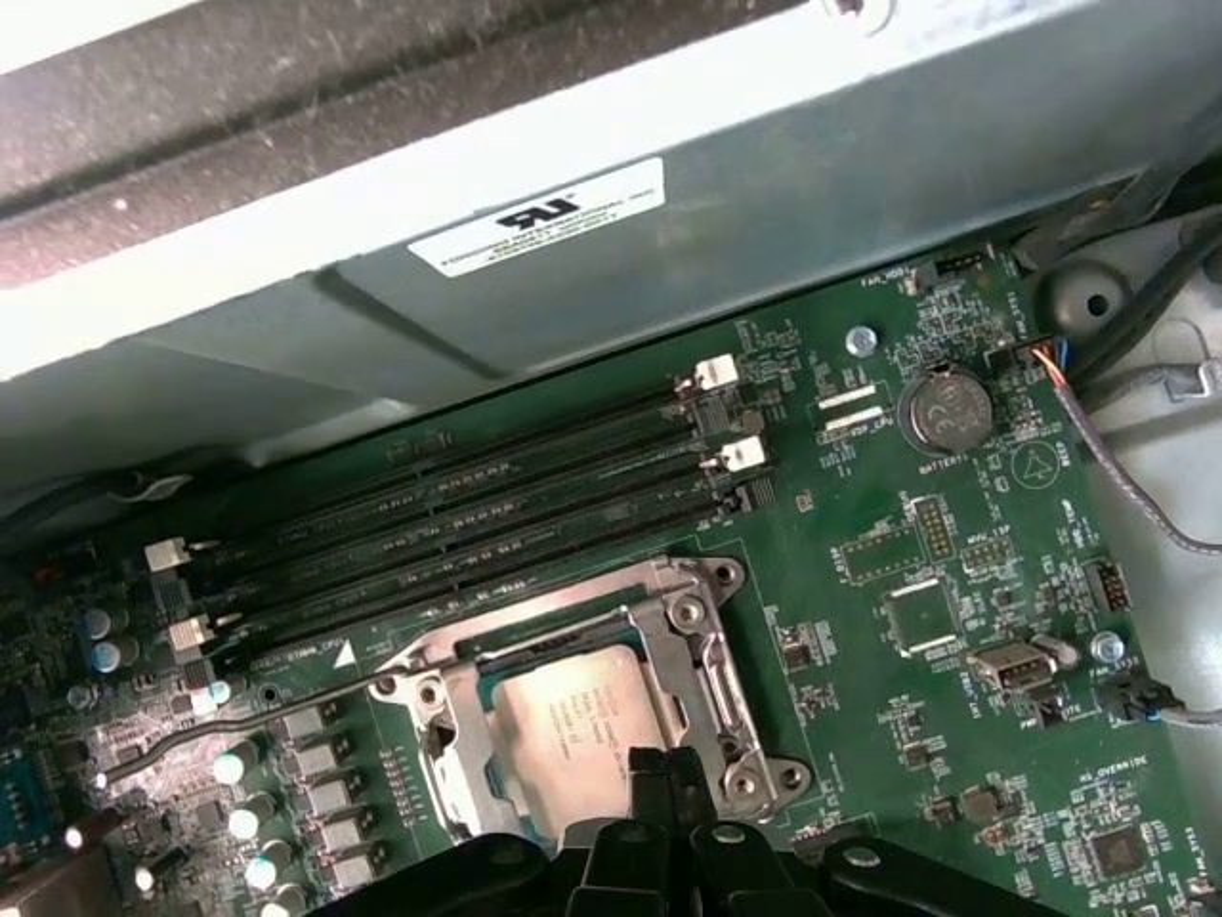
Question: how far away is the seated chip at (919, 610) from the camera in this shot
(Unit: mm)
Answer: 195

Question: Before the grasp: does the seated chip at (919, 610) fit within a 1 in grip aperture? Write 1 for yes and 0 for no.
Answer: 1

